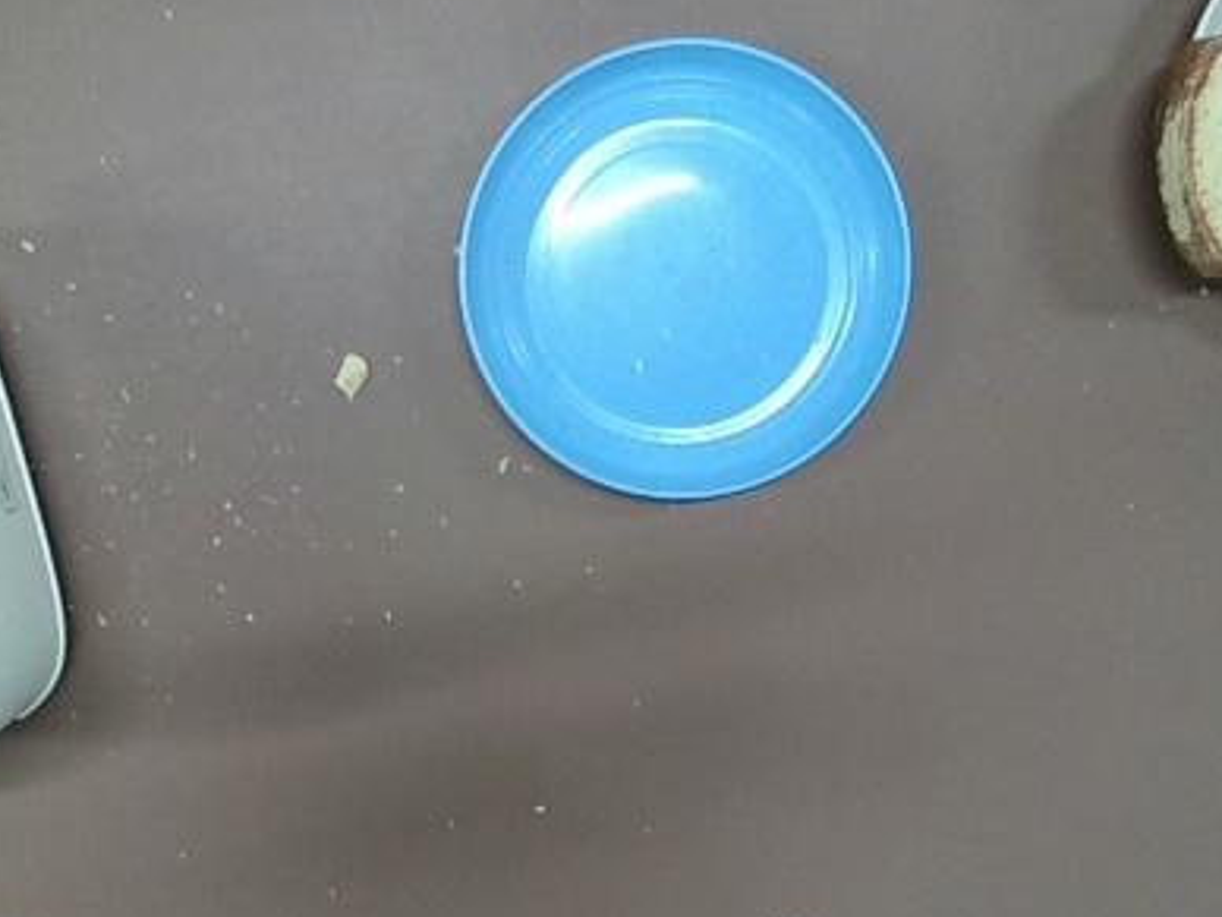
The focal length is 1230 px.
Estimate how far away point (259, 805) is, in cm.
58.8
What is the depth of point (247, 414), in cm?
56.2
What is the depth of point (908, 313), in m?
0.558
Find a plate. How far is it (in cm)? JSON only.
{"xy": [685, 259], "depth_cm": 54.5}
